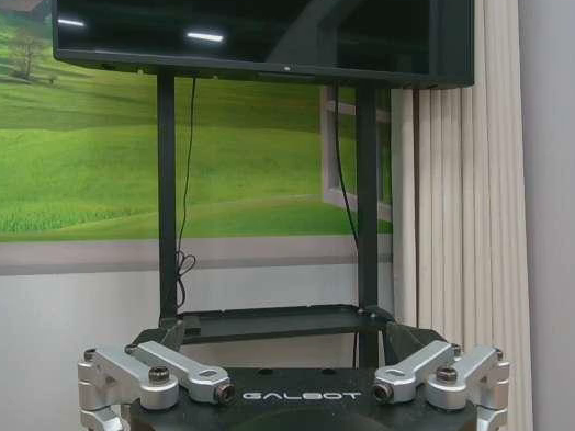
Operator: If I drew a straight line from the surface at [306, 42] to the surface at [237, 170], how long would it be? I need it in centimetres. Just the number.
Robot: 37.9
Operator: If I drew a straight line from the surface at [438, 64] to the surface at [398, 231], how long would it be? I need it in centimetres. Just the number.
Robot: 43.5
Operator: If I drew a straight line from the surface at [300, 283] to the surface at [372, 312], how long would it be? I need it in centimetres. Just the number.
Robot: 22.8
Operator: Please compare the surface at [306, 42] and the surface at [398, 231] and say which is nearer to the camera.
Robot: surface at [306, 42]
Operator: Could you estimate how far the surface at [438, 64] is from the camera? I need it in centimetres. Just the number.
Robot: 106.7
